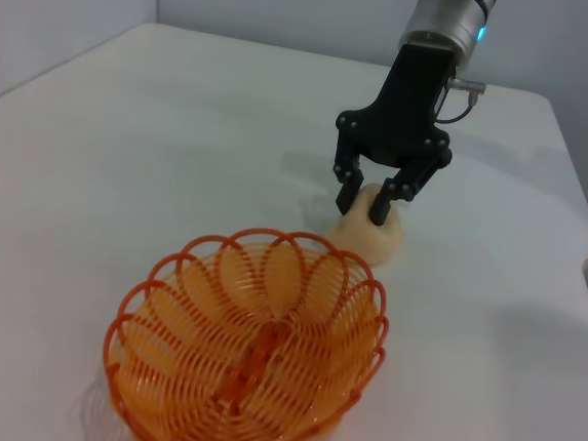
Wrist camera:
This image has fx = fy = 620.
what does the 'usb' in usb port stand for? universal serial bus
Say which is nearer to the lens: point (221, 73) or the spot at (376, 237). The spot at (376, 237).
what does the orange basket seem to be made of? thin plastic-looking strands
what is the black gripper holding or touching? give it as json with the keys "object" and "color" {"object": "small rounded item", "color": "pale beige"}
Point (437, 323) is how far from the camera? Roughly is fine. Around 43 cm.
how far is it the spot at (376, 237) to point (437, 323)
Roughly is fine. Around 8 cm.
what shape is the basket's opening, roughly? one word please round
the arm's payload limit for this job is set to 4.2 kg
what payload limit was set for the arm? the payload limit is set to 4.2 kg.
